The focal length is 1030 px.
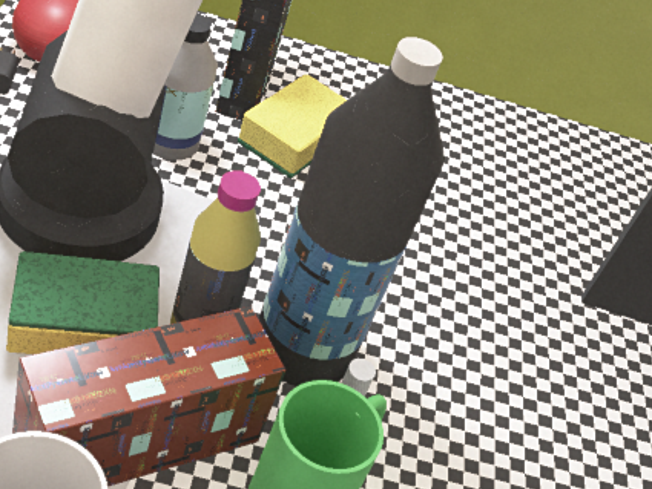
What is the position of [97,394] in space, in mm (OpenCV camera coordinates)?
(-150, 98, 677)

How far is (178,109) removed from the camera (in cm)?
94.4

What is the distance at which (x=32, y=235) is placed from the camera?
2.763 feet

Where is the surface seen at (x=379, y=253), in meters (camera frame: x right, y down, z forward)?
(0.038, 0.006, 0.735)

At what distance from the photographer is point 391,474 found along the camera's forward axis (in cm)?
80.9

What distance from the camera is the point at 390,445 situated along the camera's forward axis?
828mm

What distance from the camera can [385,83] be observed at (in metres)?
0.67

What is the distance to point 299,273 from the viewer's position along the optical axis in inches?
30.15

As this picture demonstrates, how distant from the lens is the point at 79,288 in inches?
31.57

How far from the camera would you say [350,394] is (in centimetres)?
72.3

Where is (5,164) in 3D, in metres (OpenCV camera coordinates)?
(-0.275, -0.068, 0.878)

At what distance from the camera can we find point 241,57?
100.3cm
